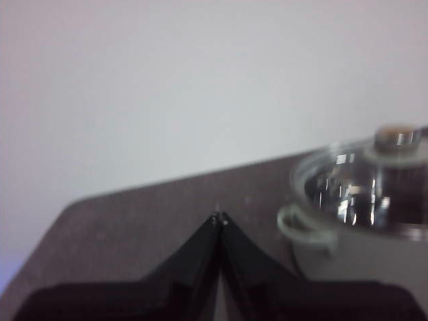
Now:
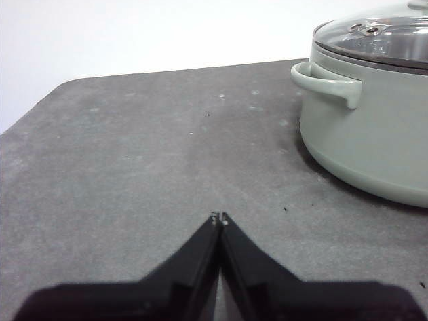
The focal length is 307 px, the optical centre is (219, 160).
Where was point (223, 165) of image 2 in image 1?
hidden
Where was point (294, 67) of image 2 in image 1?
[279, 216]
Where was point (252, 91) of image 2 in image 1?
[245, 199]
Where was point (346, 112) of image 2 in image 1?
[328, 256]
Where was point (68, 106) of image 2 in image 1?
[76, 233]
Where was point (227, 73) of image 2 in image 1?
[219, 179]
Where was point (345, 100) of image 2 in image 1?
[326, 248]
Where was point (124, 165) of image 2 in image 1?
hidden
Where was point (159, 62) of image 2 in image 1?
[156, 173]
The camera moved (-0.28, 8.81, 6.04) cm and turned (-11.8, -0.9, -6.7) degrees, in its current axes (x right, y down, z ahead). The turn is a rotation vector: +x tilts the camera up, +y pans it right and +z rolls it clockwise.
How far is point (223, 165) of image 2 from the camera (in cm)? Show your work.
Same point in image 1: hidden, so can't triangulate
Depth ≈ 38.2 cm
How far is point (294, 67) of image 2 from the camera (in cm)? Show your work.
Same point in image 1: (279, 216)
Lens distortion: small
Without the rotation = (279, 216) rotated by (11.8, 0.9, 6.7) degrees = (280, 159)
Shift in y = 159 - 67 = 92 px
Pixels from centre = 159 - 160 = -1 px
Depth = (focal length · move down - pixels from centre · move ahead) / shift = (307 · 8.81 - (-1) · 6.04) / 92 = (2704.67 - (-6.04)) / 92 = 2710.71 / 92 = 29.5 cm
